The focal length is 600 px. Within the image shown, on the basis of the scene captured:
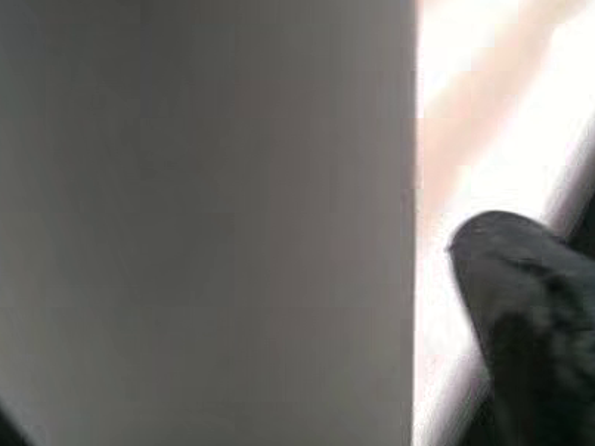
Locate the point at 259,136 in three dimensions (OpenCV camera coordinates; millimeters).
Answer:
(-3, -7, 51)

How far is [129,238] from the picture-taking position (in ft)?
0.171

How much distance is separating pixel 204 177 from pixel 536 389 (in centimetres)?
4.7

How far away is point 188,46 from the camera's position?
1.78 inches

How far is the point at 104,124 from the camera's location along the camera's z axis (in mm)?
47

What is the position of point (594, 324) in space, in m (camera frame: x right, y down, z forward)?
(0.031, 0.011, 0.068)

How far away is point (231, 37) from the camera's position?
0.151ft

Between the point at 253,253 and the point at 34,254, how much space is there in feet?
0.065

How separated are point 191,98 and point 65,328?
0.086ft

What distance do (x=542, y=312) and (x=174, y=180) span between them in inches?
1.85

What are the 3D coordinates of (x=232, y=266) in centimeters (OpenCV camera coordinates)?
(-0.6, 0.4, 5.6)

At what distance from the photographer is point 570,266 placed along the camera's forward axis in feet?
0.244

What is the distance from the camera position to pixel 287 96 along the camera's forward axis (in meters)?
0.051

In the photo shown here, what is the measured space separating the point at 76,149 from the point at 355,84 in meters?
0.026

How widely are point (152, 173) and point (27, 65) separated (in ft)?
0.043

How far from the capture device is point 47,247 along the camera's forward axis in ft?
0.169

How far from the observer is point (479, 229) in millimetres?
91

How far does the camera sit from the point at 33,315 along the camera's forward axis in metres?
0.055
